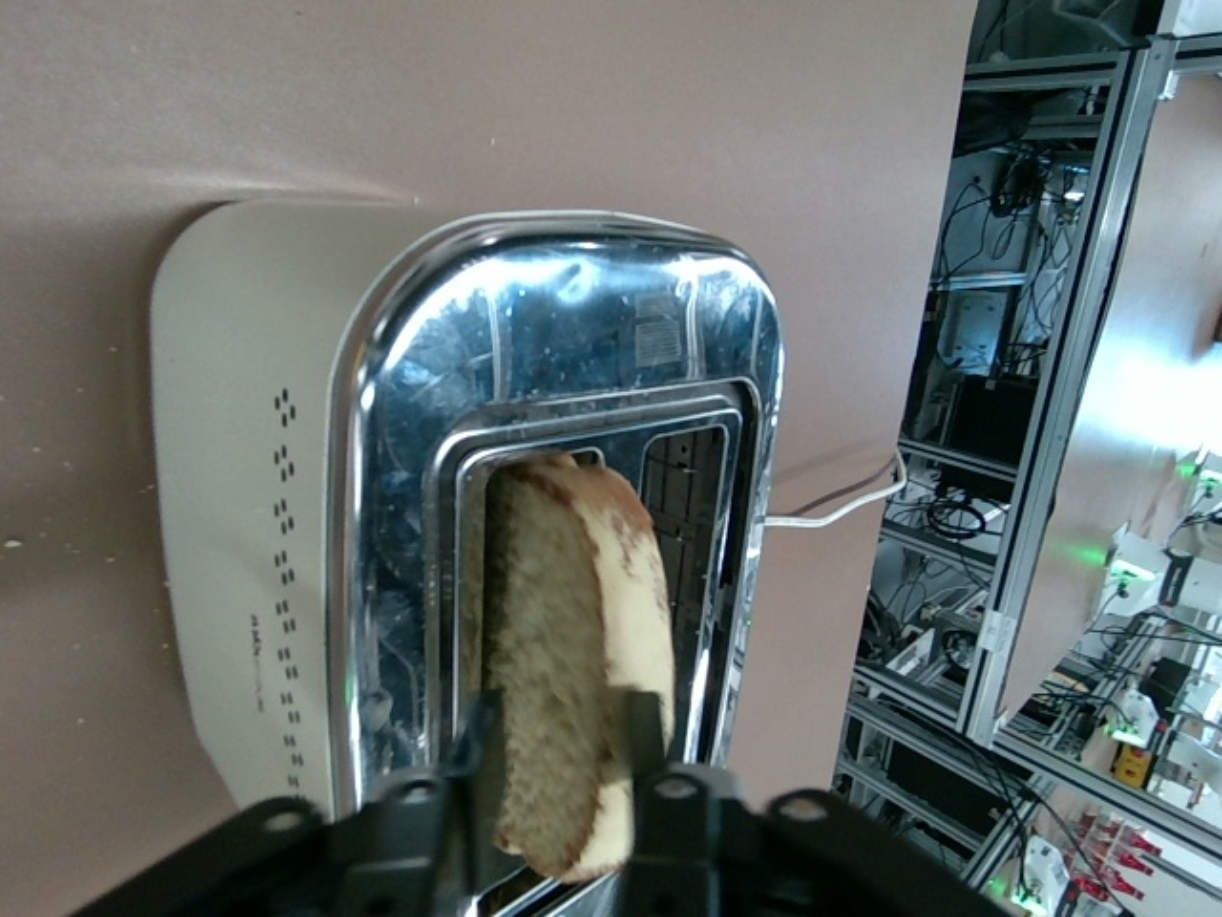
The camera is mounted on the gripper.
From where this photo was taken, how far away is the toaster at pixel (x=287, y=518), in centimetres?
17.2

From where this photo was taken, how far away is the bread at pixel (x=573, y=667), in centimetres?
16.1

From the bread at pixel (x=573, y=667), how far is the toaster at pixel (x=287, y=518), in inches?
3.0

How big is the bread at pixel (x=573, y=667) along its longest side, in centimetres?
9.7

